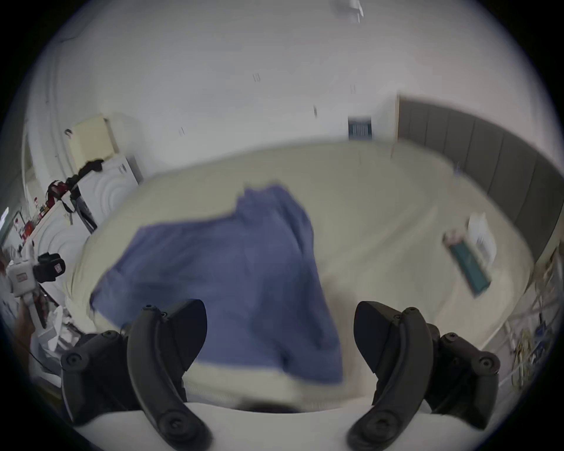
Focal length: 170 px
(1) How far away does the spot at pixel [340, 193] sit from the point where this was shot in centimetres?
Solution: 44.7
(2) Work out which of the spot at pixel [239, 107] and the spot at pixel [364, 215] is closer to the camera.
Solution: spot at pixel [364, 215]
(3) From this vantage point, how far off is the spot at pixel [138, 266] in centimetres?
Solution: 34.2
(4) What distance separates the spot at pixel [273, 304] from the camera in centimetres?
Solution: 25.1
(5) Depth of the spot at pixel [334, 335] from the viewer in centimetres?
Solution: 19.7
